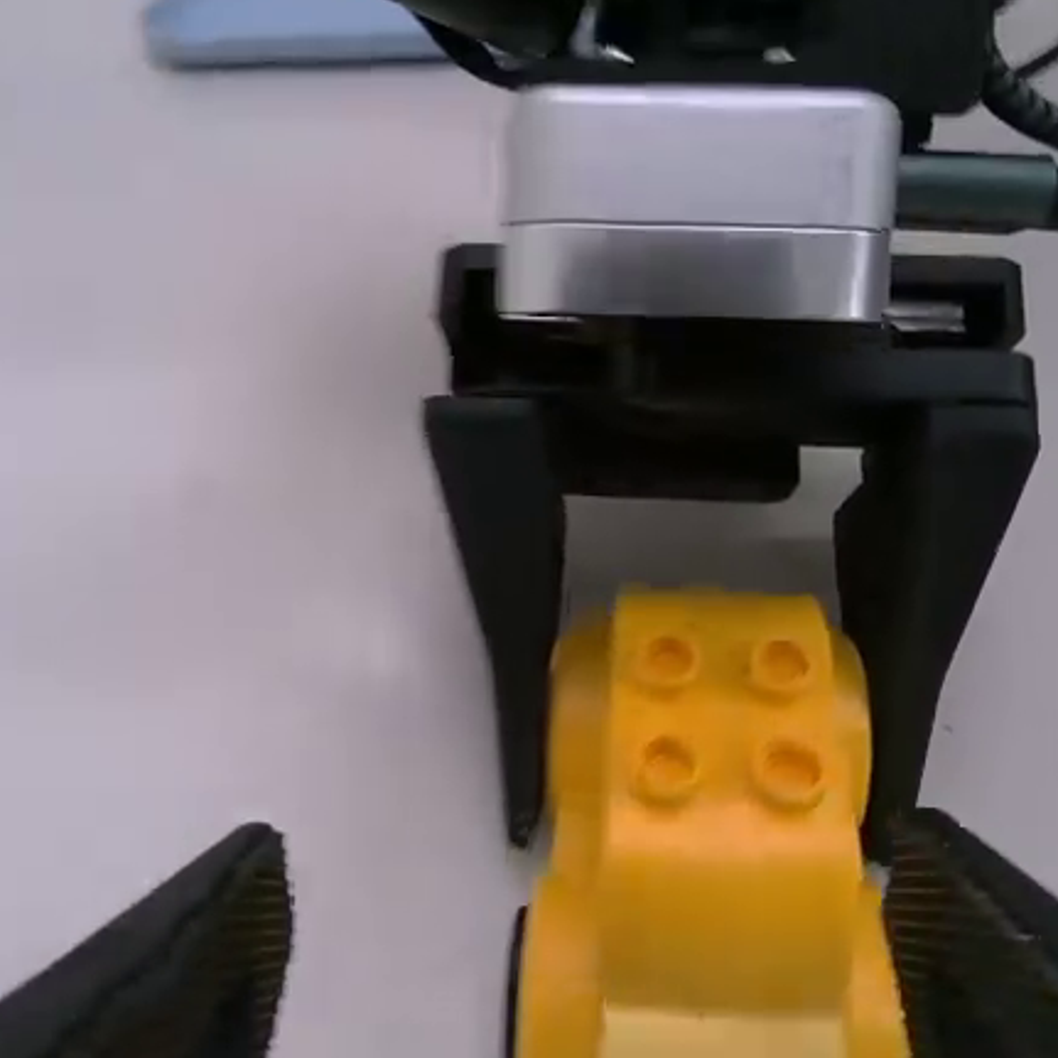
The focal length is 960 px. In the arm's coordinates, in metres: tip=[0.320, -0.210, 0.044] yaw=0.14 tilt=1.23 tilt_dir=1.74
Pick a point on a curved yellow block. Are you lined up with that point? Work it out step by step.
Curved yellow block: pixel (705, 953)
Where the gripper would land if lowered straight down: (619, 988)
Offset right in the image ~ 0.011 m
Offset up in the image ~ 0.004 m
Image right, in the arm's axes = (cos(yaw), sin(yaw)) = (cos(0.14), sin(0.14)) = (0.990, 0.140)
Image up, in the arm's axes = (-sin(yaw), cos(yaw)) = (-0.140, 0.990)
Move = offset right * image right + offset up * image up = 0.011 * (0.990, 0.140) + 0.004 * (-0.140, 0.990) = (0.010, 0.005) m
New position = tip + move = (0.320, -0.210) + (0.010, 0.005) = (0.330, -0.205) m
Distance to move = sqrt(0.010**2 + 0.005**2) = 0.011 m
Lined up (within 0.02 m)? 0.011 < 0.02, so yes
